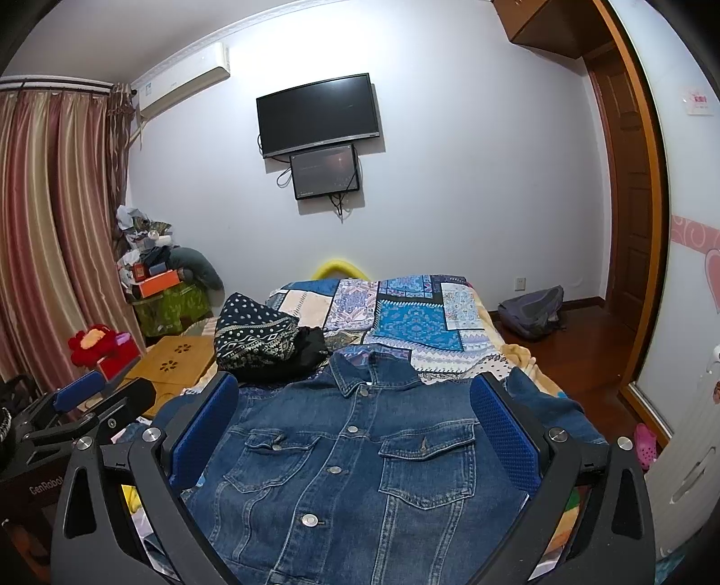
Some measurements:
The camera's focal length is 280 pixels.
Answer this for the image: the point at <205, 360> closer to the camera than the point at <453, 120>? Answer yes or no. Yes.
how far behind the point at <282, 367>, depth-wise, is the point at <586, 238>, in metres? 0.94 m.
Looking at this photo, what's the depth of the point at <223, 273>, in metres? 1.81 m.
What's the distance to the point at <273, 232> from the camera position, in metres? 1.71 m.
